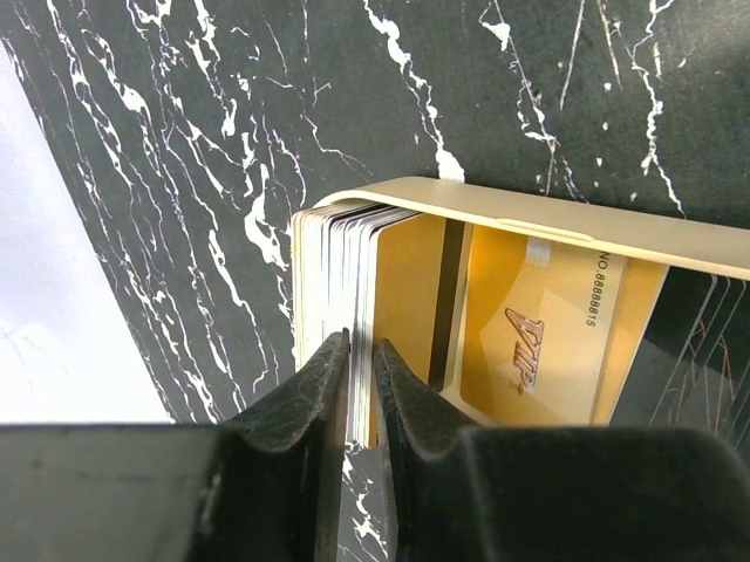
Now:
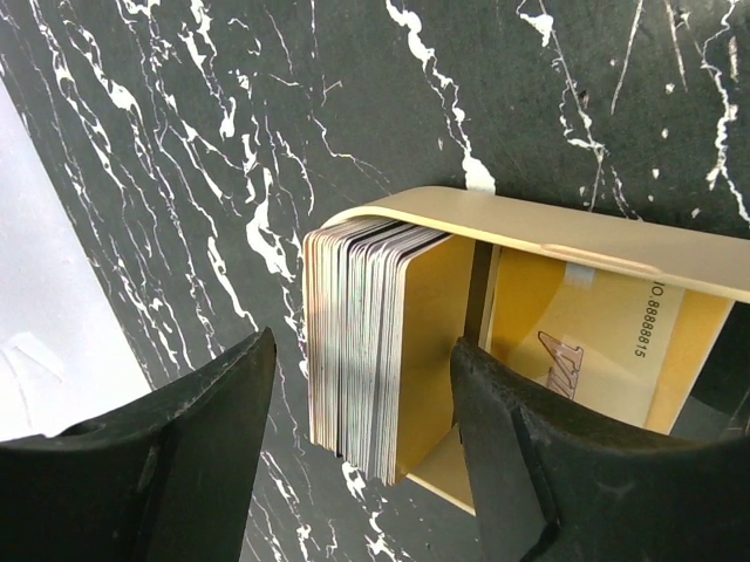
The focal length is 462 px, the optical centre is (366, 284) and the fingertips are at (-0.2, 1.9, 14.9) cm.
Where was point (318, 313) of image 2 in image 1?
[303, 286]
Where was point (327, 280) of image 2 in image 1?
[312, 254]
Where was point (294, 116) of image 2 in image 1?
[288, 115]
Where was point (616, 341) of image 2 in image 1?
[571, 313]
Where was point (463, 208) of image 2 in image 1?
[431, 192]
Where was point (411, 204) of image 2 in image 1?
[388, 189]
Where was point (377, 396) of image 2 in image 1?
[354, 358]
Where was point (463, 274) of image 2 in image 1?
[434, 249]
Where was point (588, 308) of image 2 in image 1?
[547, 284]
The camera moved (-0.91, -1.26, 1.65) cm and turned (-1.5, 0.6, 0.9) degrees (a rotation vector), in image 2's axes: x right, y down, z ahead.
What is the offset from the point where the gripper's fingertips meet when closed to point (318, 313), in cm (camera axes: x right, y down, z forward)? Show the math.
In image 1: (303, 286)
Lens distortion: small
Without the rotation = (303, 286) rotated by (1.5, -0.6, -0.9) degrees = (298, 275)
Parallax in y = 275 − 313 = -38 px
Pixels from centre = 275 − 284 = -9 px
Depth = (focal length × move down − pixels from centre × move ahead) / parallax = (462 × (-1.26) − (-9) × 1.65) / (-38) = (-582.12 − (-14.85)) / (-38) = -567.27 / (-38) = 14.9 cm
Right of the camera = (x − centre x) × depth / focal length = (318 − 366) × 14.9 / 462 = -1.5 cm
Down from the camera = (y − centre y) × depth / focal length = (313 − 284) × 14.9 / 462 = 0.9 cm
Offset = (right, down, depth) − fingertips = (-1.5, 0.9, 14.9) − (-0.2, 1.9, 14.9) = (-1.3, -1.0, 0.0) cm
Between the fingers? maybe
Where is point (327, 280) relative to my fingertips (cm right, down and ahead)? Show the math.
In image 1: (312, 254)
Lens distortion: small
Without the rotation = (312, 254) rotated by (1.5, -0.6, -0.9) degrees = (306, 243)
Parallax in y = 243 − 280 = -37 px
Pixels from centre = 243 − 284 = -41 px
Depth = (focal length × move down − pixels from centre × move ahead) / parallax = (462 × (-1.26) − (-41) × 1.65) / (-37) = (-582.12 − (-67.65)) / (-37) = -514.47 / (-37) = 13.9 cm
Right of the camera = (x − centre x) × depth / focal length = (327 − 366) × 13.9 / 462 = -1.2 cm
Down from the camera = (y − centre y) × depth / focal length = (280 − 284) × 13.9 / 462 = -0.1 cm
Offset = (right, down, depth) − fingertips = (-1.2, -0.1, 13.9) − (-0.2, 1.9, 14.9) = (-1.0, -2.0, -1.0) cm
Between the fingers? no
